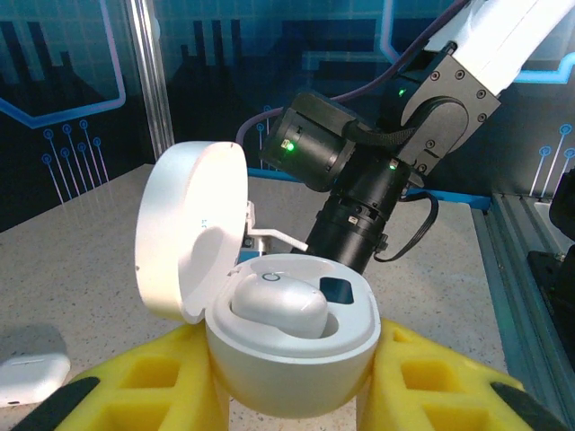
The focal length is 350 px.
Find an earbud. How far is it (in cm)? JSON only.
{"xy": [280, 301], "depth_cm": 7.0}
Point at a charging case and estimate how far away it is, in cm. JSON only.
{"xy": [282, 374], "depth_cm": 6.3}
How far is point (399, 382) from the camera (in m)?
0.060
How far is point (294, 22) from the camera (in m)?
0.647
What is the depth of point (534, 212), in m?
0.574
